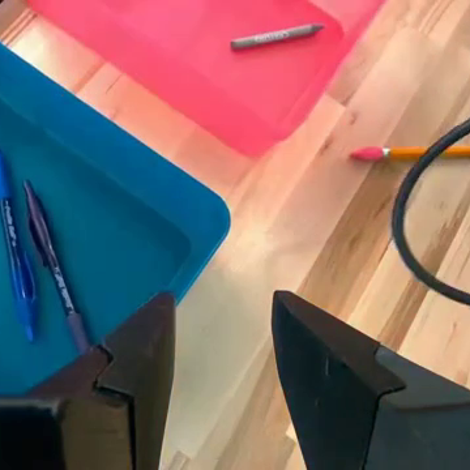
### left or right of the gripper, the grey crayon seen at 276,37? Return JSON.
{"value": "right"}

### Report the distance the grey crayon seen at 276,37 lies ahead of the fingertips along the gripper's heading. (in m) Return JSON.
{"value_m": 0.300}

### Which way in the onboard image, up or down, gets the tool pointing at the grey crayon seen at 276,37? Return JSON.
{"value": "up"}

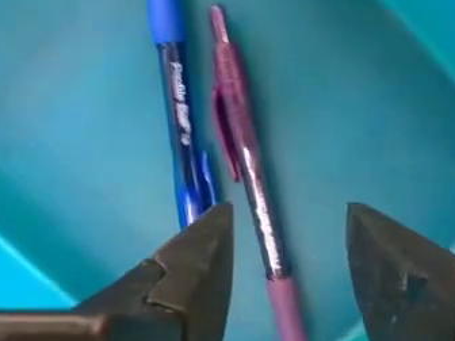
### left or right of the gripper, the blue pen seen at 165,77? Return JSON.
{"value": "left"}

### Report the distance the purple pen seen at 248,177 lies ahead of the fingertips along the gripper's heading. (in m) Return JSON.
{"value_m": 0.051}

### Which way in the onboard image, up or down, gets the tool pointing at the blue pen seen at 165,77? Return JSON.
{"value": "up"}

